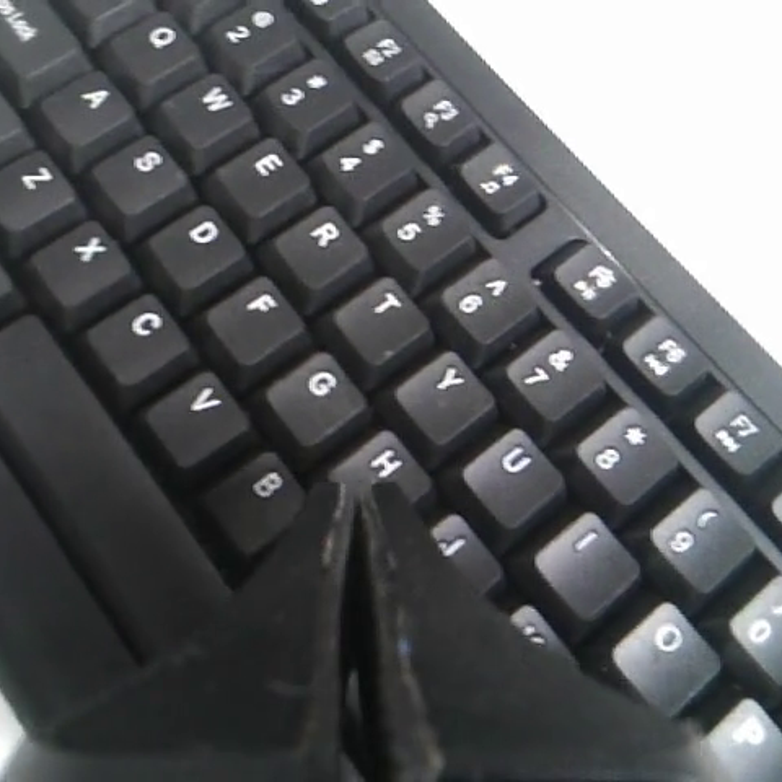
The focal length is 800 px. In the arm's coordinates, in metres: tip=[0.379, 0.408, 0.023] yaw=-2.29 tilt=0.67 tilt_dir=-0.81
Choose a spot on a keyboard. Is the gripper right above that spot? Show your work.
Keyboard: at (176, 261)
Where the gripper would land: (345, 587)
Offset right in the picture ≈ -0.032 m
Offset up in the picture ≈ 0.060 m
Picture right, in the arm's axes = (cos(yaw), sin(yaw)) = (cos(-2.29), sin(-2.29)) = (-0.659, -0.752)
Picture up, in the arm's axes = (-sin(yaw), cos(yaw)) = (0.752, -0.659)
Move = offset right × picture right + offset up × picture up = -0.032 × (-0.659, -0.752) + 0.060 × (0.752, -0.659) = (0.066, -0.015) m
Goal = tip + move = (0.379, 0.408) + (0.066, -0.015) = (0.445, 0.393) m
Length of the move = √(0.066² + (-0.015)²) = 0.068 m
Lined up (within 0.02 m)? 0.068 ≥ 0.02, so no
